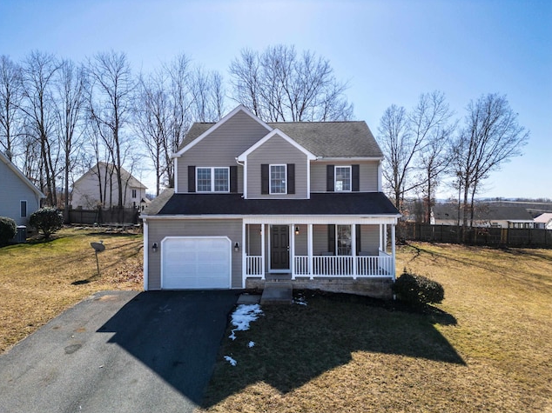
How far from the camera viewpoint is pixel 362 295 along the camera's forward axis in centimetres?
1196

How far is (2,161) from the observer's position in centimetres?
2198

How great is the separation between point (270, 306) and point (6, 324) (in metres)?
7.48

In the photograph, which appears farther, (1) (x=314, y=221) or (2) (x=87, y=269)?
(2) (x=87, y=269)

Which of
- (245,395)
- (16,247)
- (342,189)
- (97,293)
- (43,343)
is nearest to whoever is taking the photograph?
(245,395)

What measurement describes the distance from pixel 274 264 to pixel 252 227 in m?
1.93

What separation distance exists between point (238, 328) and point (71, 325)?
472cm

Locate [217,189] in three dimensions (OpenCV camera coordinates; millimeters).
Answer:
(-2709, -803, 14017)

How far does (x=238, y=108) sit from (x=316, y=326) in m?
10.0

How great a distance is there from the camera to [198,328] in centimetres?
850

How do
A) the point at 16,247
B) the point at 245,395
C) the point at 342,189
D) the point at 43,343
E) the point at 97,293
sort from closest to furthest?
the point at 245,395 → the point at 43,343 → the point at 97,293 → the point at 342,189 → the point at 16,247

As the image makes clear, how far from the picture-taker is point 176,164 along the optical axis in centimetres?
1397

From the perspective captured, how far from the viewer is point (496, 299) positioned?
12.8 meters

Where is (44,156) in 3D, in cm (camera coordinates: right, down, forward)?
(-2416, -519, 3178)

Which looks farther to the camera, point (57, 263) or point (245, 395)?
point (57, 263)

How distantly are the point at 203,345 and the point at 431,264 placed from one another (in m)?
16.9

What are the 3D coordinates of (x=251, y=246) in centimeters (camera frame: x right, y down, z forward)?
(-110, 178, 1351)

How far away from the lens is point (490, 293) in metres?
13.7

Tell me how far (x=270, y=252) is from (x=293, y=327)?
5.02 metres

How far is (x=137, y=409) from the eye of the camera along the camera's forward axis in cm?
507

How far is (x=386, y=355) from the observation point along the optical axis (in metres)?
7.28

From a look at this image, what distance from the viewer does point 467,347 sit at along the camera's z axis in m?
8.01

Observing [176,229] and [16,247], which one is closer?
[176,229]
